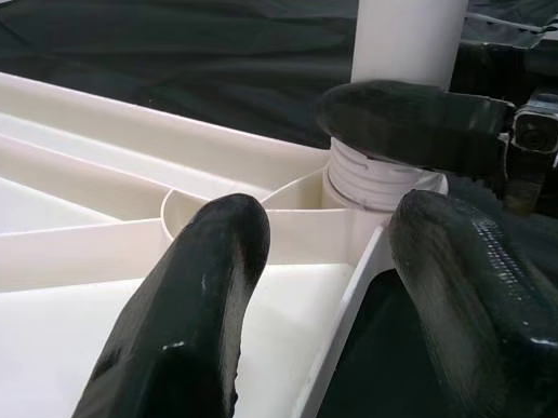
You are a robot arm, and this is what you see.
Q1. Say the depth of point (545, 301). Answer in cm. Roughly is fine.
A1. roughly 6 cm

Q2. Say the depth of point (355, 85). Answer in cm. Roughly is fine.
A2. roughly 15 cm

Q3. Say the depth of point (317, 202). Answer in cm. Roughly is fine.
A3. roughly 20 cm

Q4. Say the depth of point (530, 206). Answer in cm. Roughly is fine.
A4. roughly 12 cm

